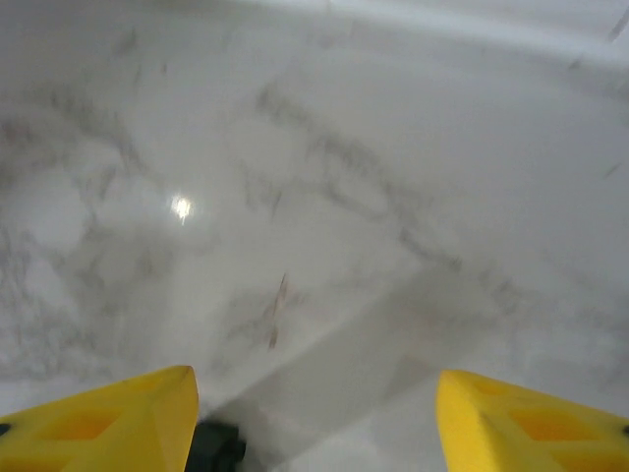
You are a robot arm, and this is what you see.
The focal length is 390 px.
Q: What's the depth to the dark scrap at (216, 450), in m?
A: approx. 0.157 metres
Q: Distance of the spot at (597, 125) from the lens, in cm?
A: approx. 16.5 centimetres
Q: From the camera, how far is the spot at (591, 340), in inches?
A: approx. 6.3 inches
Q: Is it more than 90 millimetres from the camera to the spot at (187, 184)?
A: yes
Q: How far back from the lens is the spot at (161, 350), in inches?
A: approx. 7.5 inches
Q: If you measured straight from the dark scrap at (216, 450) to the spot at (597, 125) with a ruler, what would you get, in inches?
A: approx. 8.3 inches
